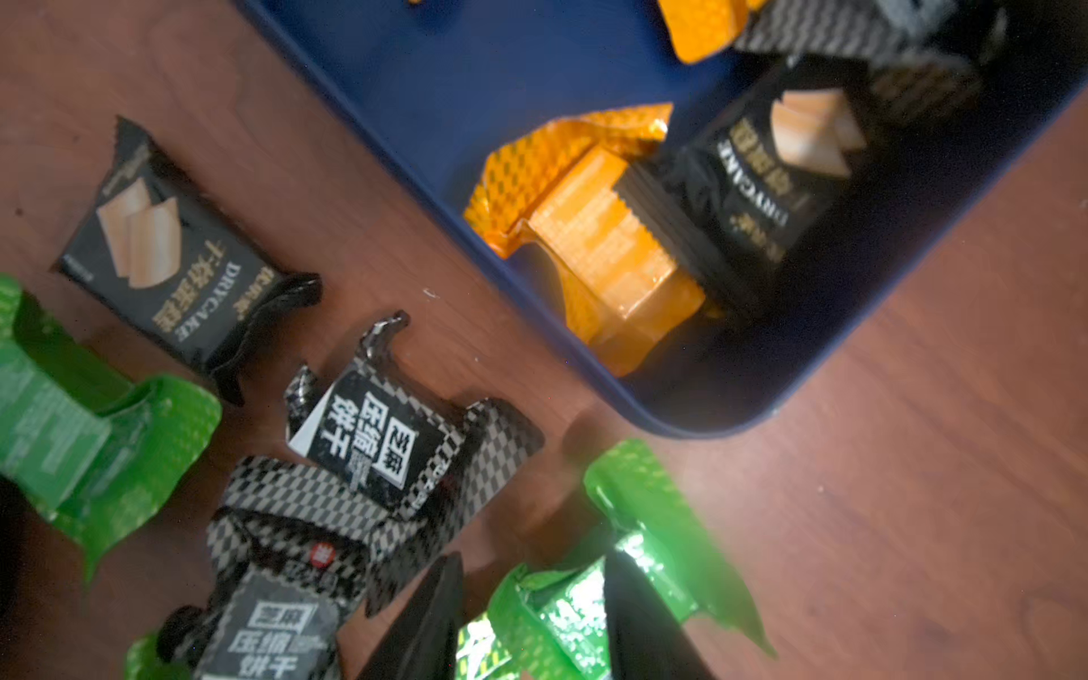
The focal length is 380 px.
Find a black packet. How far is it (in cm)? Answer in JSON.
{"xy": [160, 256], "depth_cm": 12.4}
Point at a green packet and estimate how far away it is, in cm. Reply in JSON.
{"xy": [103, 440], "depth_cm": 11.9}
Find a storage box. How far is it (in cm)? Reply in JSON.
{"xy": [440, 76], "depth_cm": 13.3}
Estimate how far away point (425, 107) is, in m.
0.133
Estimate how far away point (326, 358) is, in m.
0.137
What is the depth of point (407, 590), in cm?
13.5
